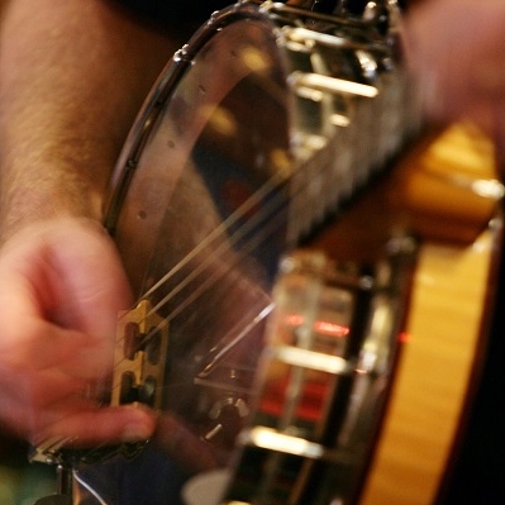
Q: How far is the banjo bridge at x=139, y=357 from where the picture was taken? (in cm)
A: Roughly 82.0cm from the viewpoint.
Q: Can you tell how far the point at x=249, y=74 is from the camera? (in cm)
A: Approximately 79.5cm.
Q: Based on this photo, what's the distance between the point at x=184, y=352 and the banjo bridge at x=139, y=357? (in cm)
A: Best guess: 3.1cm.
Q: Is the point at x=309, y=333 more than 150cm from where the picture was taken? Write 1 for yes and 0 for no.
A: 0
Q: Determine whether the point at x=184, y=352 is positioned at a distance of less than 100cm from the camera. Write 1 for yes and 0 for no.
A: 1
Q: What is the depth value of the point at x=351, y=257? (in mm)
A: Maybe 672mm.
